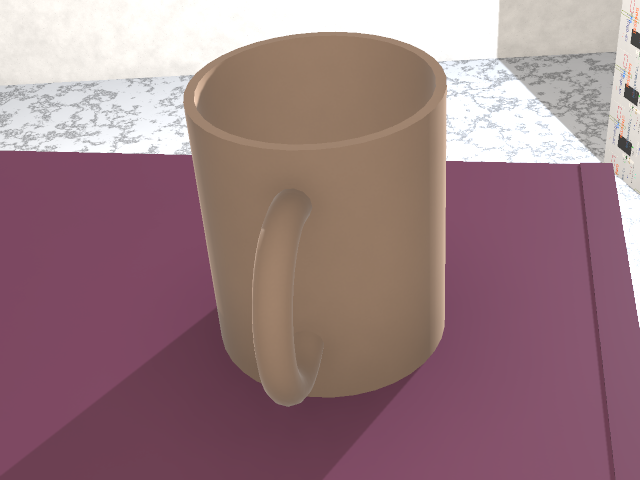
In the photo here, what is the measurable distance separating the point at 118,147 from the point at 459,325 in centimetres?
302.2

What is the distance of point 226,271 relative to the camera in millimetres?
278

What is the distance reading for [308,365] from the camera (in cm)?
26.4

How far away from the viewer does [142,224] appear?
0.37 meters

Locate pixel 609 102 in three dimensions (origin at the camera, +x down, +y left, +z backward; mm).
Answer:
(-464, -978, -3253)

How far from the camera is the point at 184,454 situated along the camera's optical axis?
0.897ft

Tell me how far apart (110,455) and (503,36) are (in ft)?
11.32

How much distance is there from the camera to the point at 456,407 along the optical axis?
0.28 m

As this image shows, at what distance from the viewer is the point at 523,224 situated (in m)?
0.35

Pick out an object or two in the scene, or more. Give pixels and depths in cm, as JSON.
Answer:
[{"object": "mug", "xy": [341, 201], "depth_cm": 24.9}]

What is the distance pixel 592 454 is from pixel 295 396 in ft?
0.28

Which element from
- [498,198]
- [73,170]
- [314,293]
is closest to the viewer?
[314,293]

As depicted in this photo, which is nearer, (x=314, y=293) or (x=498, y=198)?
(x=314, y=293)

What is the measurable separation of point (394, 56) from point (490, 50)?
340.7 centimetres

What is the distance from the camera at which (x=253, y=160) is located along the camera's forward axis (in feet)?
0.81

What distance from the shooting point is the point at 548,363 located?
11.56 inches

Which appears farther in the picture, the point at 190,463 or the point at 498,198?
the point at 498,198

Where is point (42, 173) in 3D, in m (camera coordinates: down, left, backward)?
(-0.028, 0.118, -0.410)
